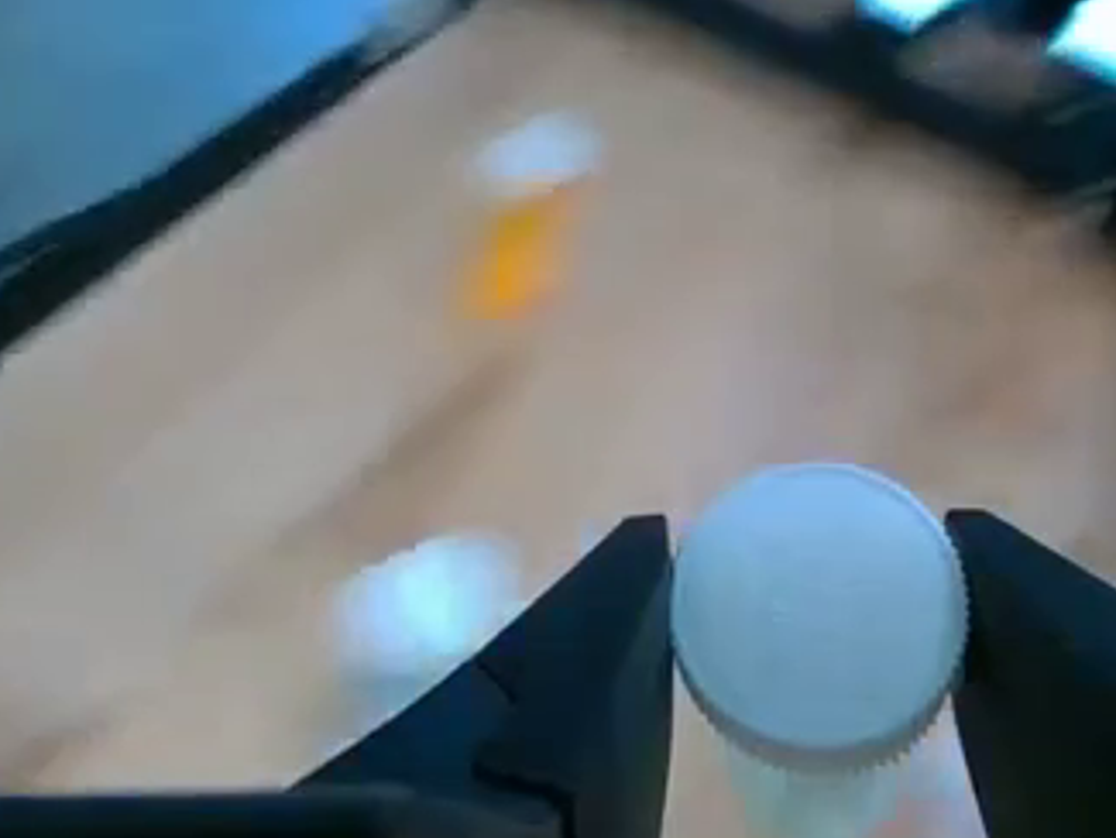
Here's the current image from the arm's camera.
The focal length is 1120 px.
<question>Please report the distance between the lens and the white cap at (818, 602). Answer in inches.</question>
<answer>It's about 3.6 in away.</answer>
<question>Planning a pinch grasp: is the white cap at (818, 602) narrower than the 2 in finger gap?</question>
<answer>Yes.</answer>
